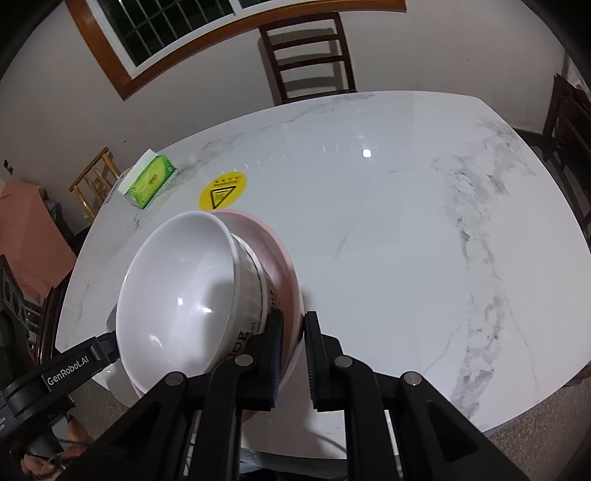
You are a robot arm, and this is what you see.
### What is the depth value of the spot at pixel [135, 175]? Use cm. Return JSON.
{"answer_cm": 42.4}

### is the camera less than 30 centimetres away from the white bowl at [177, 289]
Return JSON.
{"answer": true}

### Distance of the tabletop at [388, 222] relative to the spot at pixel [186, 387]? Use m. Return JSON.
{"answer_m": 0.268}

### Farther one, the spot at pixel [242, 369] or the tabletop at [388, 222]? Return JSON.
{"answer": "tabletop at [388, 222]"}

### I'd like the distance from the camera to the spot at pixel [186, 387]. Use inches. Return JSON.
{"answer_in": 2.5}

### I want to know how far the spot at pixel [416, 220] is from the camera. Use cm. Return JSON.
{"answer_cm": 25.2}

